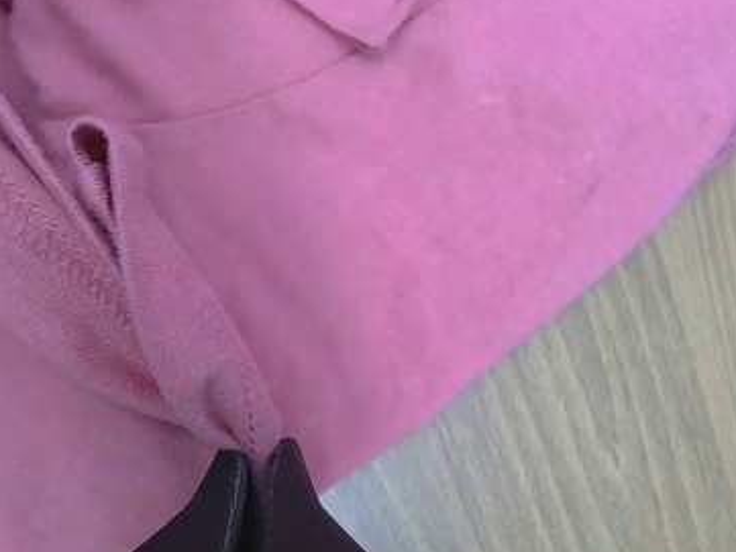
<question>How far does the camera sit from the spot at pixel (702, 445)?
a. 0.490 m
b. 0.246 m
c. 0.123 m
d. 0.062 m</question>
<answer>b</answer>
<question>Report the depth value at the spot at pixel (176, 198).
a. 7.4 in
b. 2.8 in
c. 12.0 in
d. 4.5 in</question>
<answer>a</answer>
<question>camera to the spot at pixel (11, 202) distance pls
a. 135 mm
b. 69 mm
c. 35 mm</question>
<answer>a</answer>
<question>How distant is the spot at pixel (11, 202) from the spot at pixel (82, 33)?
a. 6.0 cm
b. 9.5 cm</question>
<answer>a</answer>
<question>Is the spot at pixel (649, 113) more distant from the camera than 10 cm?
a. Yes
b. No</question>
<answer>a</answer>
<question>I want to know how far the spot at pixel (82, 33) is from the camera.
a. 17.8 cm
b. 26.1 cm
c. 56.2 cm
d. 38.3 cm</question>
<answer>a</answer>
